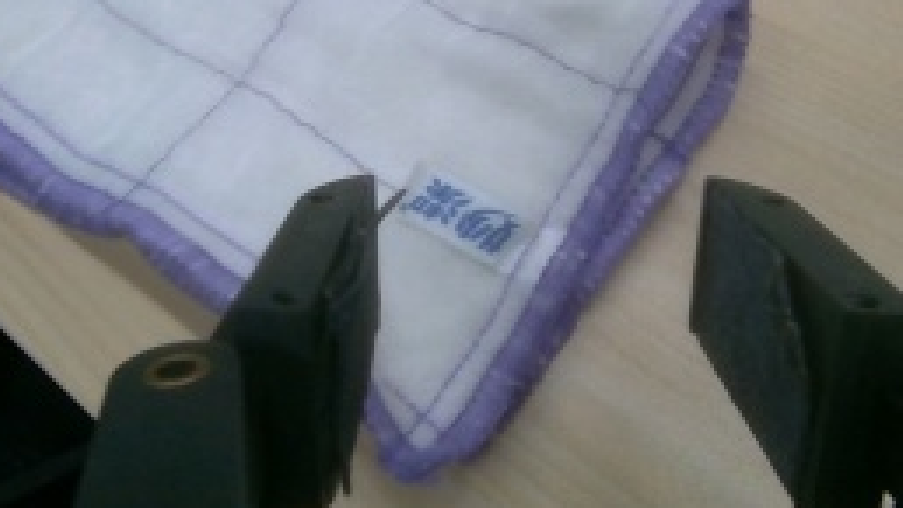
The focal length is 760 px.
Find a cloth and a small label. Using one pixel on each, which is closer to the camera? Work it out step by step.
Cloth: at (204, 12), depth ≈ 19.9 cm
Small label: at (449, 208), depth ≈ 16.2 cm
Compare the depths: 16.2 < 19.9
Closer to the camera: small label
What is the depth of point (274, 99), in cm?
18.5
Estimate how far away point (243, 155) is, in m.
0.178
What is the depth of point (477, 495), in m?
0.141
